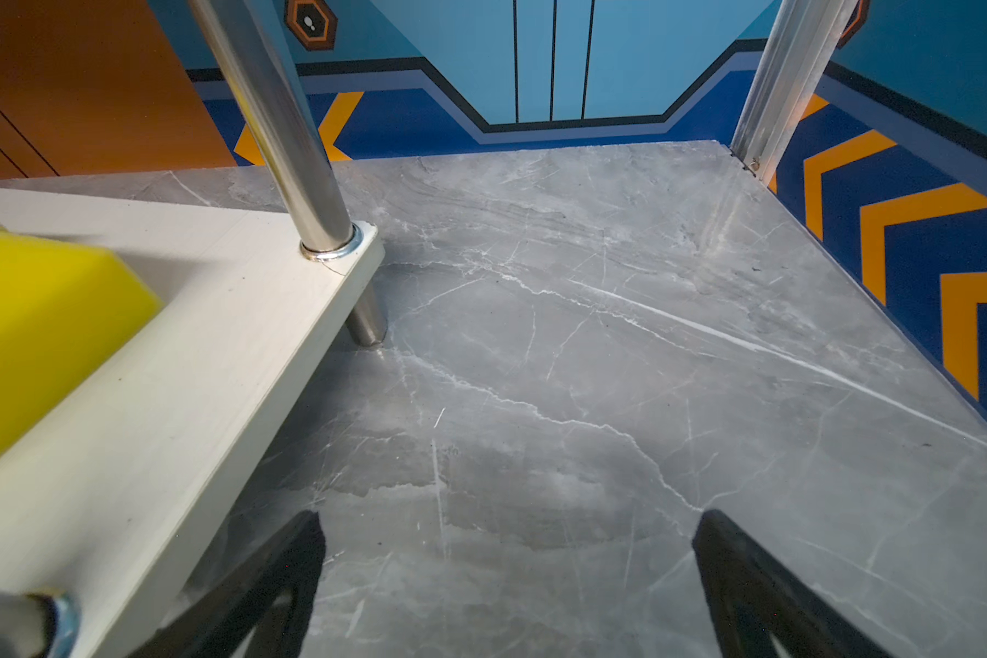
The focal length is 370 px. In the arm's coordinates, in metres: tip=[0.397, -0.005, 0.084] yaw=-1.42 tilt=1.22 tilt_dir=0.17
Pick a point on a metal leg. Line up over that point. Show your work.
Metal leg: pixel (367, 323)
Spot straight below the gripper: (516, 588)
Offset right in the image ≈ -0.087 m
Offset up in the image ≈ 0.121 m
Image right, in the arm's axes = (cos(yaw), sin(yaw)) = (cos(-1.42), sin(-1.42)) = (0.150, -0.989)
Image up, in the arm's axes = (-sin(yaw), cos(yaw)) = (0.989, 0.150)
Move = offset right * image right + offset up * image up = -0.087 * (0.150, -0.989) + 0.121 * (0.989, 0.150) = (0.107, 0.104) m
Target = tip + move = (0.397, -0.005) + (0.107, 0.104) = (0.504, 0.099) m
Distance to move = sqrt(0.107^2 + 0.104^2) = 0.149 m
Lined up already (within 0.02 m)? 0.149 >= 0.02, so no
